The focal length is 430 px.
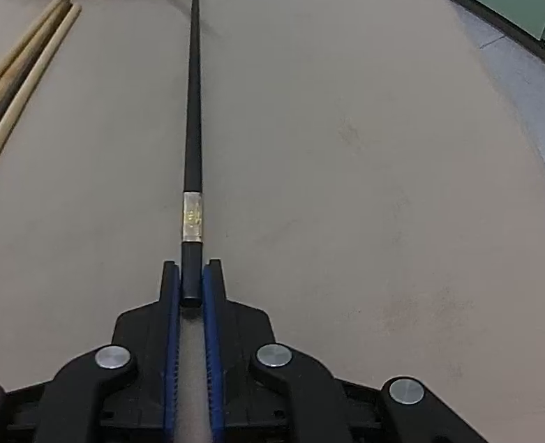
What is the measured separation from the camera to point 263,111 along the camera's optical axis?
18.4cm

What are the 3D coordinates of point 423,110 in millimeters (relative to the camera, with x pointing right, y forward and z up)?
(74, 194, 50)

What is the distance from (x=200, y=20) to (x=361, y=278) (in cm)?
18.0

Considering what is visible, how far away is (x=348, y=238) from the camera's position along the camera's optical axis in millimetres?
149

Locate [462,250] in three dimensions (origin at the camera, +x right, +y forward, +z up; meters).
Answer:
(0.071, 0.148, -0.012)

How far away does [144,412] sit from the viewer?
0.07 m

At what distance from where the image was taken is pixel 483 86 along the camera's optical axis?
0.694 ft

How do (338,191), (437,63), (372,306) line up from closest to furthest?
(372,306), (338,191), (437,63)

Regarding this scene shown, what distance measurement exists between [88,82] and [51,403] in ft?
0.57

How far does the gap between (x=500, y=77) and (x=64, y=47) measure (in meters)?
1.29

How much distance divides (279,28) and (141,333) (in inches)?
7.87

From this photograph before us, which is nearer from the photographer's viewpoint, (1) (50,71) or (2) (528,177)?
(2) (528,177)

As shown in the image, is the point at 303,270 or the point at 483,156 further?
the point at 483,156

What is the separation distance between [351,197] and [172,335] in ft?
0.31

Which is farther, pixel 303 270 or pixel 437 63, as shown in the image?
pixel 437 63

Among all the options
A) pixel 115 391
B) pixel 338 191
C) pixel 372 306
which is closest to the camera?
pixel 115 391

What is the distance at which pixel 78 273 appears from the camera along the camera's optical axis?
13.1 centimetres

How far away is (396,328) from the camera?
130mm

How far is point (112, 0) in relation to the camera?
0.25m

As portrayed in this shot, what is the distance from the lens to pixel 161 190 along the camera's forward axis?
155 mm

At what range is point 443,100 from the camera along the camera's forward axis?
200mm

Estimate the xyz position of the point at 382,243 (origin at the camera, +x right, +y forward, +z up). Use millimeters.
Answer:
(39, 148, -8)

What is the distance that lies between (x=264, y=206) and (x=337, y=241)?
29mm
